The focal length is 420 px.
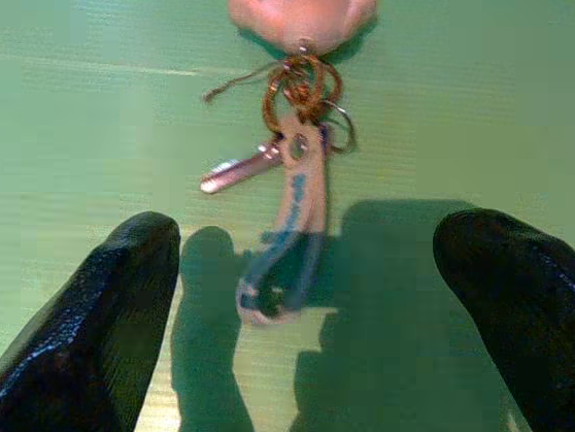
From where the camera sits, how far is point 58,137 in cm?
12.7

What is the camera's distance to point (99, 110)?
13.1 cm

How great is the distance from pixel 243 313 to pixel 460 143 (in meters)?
0.084

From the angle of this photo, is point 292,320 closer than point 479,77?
Yes

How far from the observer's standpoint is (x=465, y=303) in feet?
0.309

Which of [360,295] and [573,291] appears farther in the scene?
[360,295]

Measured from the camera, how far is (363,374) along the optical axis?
0.351ft

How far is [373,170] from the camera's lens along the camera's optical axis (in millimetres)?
125

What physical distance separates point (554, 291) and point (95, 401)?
0.242ft

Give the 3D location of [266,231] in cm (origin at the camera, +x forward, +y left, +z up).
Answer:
(11.8, 0.6, -0.4)

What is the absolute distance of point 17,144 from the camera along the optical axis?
0.125 metres

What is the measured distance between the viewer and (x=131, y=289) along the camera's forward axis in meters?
0.071

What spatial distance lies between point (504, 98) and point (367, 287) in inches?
3.18

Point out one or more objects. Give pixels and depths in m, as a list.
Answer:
- keys (291,183): 0.120 m

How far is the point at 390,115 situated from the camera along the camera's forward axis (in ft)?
0.431

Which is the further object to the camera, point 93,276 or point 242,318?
point 242,318

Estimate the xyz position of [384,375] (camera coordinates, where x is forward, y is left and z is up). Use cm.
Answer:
(10.6, -2.5, -4.1)

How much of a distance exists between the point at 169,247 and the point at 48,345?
0.123 feet
